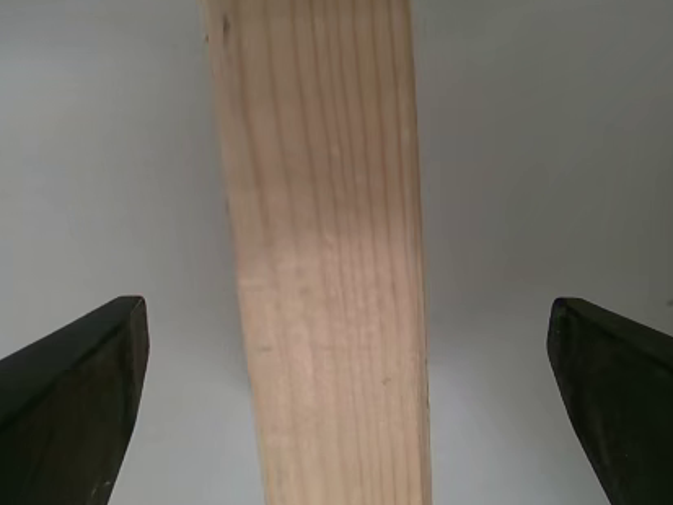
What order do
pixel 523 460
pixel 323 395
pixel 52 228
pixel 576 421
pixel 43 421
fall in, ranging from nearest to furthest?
1. pixel 43 421
2. pixel 576 421
3. pixel 323 395
4. pixel 52 228
5. pixel 523 460

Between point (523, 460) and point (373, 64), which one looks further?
point (523, 460)

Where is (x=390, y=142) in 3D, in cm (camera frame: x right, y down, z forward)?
(0.9, -2.0, 11.4)

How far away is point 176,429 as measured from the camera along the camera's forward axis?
0.646ft

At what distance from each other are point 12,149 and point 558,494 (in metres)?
0.202

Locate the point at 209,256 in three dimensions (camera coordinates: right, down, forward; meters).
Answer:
(-0.036, 0.001, 0.180)

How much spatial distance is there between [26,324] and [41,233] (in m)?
0.028

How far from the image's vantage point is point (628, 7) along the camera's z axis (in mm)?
171

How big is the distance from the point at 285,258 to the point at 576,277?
112 millimetres

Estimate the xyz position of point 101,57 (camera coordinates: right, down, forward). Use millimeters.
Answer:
(-60, -50, 159)

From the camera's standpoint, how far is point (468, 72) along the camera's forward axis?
0.564 feet

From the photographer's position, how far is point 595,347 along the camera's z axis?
95 millimetres

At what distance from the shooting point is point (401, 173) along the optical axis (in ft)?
0.381

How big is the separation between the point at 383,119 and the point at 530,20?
80 millimetres

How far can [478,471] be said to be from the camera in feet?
0.711

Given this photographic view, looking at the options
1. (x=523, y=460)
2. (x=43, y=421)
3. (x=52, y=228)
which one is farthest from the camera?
(x=523, y=460)

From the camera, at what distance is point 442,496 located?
219mm

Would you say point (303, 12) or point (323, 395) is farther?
point (323, 395)

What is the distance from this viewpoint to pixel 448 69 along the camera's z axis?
171mm

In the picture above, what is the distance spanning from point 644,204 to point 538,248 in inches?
1.29

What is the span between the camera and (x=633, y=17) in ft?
0.565

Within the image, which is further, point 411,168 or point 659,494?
point 411,168
